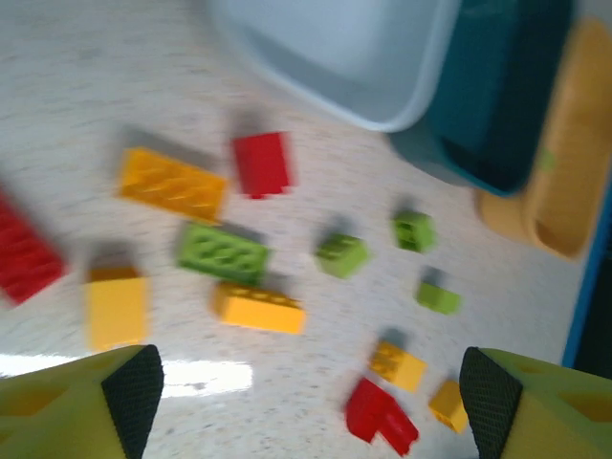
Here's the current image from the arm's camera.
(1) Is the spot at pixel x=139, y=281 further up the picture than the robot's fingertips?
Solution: Yes.
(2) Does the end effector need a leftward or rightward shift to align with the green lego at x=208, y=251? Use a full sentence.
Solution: In the photo, the green lego at x=208, y=251 is found to the left of the gripper.
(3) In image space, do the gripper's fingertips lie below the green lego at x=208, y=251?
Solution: Yes.
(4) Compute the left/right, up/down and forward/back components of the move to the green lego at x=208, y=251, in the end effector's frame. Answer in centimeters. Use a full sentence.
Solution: Shift 7.1 cm to the left, 5.7 cm down and 15.3 cm forward.
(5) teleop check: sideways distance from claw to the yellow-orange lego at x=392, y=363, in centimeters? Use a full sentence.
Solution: Lining my fingers up with the yellow-orange lego at x=392, y=363 takes a sideways move of 7.6 cm to the right.
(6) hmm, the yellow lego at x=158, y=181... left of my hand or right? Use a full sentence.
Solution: The yellow lego at x=158, y=181 is positioned to the gripper's left.
